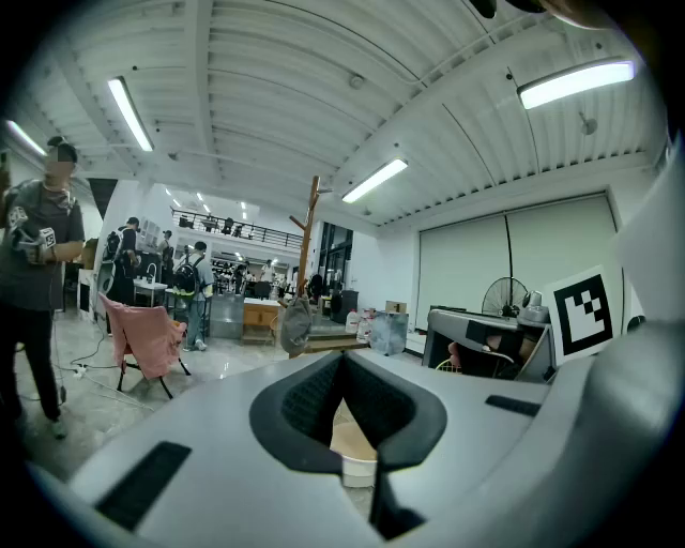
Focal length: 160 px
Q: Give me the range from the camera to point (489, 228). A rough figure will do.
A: Maybe 247 cm.
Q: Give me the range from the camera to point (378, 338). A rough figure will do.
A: Maybe 343 cm.
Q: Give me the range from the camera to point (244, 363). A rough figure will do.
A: Maybe 209 cm.
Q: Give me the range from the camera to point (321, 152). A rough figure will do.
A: Maybe 211 cm.
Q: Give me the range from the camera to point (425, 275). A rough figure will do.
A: Maybe 360 cm.
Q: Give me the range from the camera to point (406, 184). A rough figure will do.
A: Maybe 266 cm.
